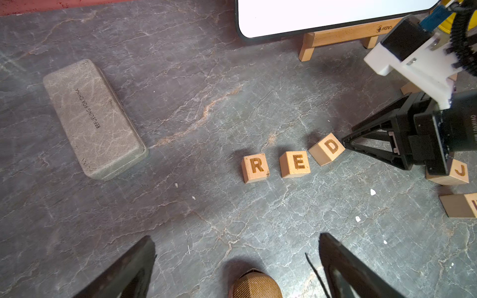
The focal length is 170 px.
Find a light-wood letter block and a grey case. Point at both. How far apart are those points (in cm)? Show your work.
Light-wood letter block: pixel (256, 171), depth ≈ 21.7 cm
Grey case: pixel (108, 145), depth ≈ 20.4 cm
Difference across the image ≈ 18.4 cm
Depth difference = 21.7 - 20.4 = 1.3 cm
Straight-line distance = sqrt(difference across the image^2 + depth difference^2) = sqrt(18.4^2 + 1.3^2) = 18.4 cm
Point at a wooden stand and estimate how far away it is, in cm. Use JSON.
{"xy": [366, 32], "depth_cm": 29.2}
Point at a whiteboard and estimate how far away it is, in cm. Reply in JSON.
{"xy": [264, 18], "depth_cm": 24.4}
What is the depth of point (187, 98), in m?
0.28
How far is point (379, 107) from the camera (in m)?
0.31
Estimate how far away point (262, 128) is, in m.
0.27
